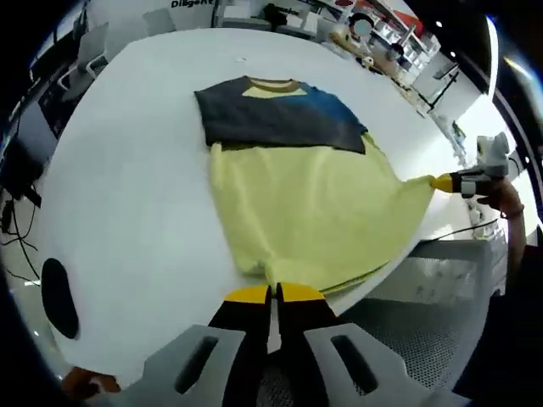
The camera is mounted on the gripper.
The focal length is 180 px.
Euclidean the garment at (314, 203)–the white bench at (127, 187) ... 23 centimetres.
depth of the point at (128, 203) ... 16 centimetres.
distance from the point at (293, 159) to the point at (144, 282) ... 22 centimetres.
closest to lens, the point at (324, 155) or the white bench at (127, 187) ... The white bench at (127, 187).
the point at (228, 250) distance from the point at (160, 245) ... 7 centimetres.
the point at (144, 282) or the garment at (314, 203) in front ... The point at (144, 282).
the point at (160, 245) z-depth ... 15 centimetres.
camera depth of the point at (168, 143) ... 20 centimetres.
